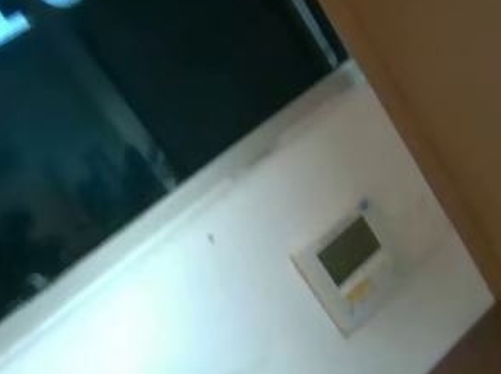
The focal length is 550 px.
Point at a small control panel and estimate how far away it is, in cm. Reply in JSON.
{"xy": [350, 270], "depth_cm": 67.1}
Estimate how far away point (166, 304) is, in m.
0.583
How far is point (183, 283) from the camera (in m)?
0.589
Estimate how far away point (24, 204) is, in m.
0.651
